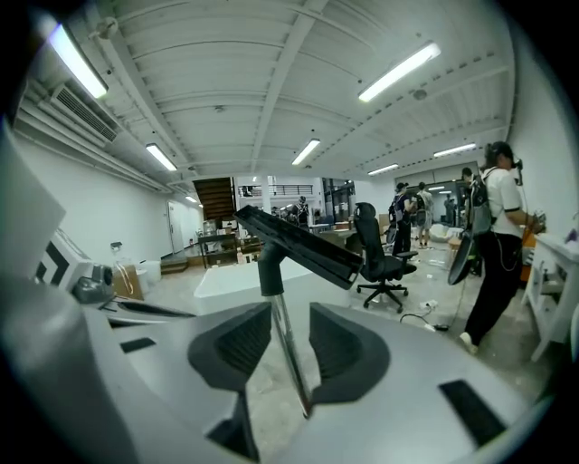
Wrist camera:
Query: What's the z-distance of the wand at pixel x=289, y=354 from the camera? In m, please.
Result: 0.20 m
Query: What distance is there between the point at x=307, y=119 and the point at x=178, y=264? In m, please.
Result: 4.67 m
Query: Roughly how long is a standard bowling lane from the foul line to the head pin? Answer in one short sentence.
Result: It is about 18 metres, or 60 feet, long.
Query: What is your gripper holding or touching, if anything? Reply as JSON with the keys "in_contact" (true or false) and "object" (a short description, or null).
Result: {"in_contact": true, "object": "a shiny metal tube with a wide, flat black head"}
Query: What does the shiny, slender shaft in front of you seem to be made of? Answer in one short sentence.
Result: It seems to be made of polished metal.
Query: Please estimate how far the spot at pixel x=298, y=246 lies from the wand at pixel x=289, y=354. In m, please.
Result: 0.20 m
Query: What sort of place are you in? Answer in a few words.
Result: A large, white-walled indoor workspace
